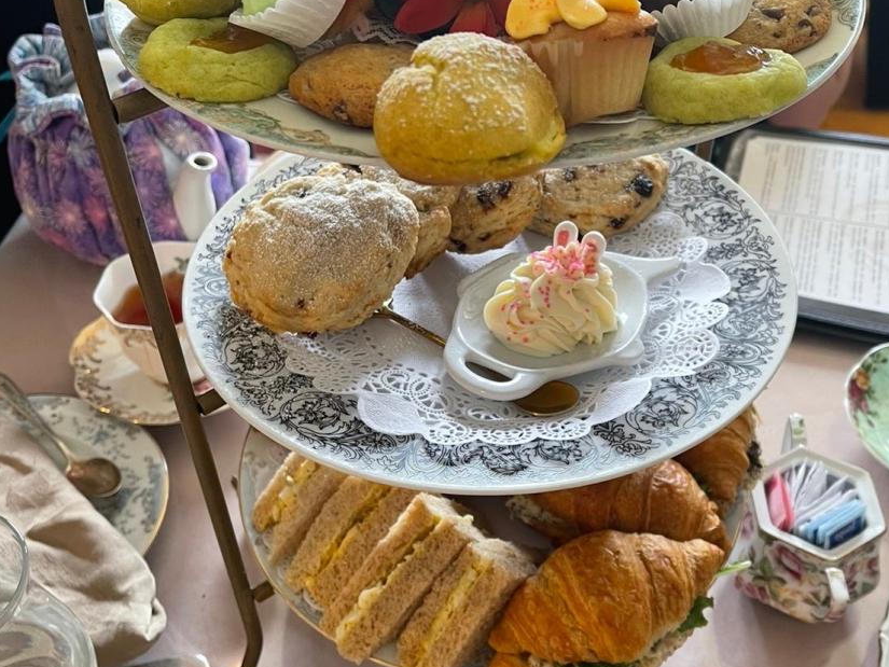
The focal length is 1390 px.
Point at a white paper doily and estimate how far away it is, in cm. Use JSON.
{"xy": [463, 418], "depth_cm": 57.6}
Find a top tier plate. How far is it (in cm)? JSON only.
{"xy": [580, 142], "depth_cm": 48.1}
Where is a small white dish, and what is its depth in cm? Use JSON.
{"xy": [561, 363], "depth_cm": 59.6}
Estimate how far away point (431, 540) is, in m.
0.624
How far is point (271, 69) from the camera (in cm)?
49.0
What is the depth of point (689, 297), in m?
0.624
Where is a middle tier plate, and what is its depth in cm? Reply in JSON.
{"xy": [536, 458], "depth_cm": 54.9}
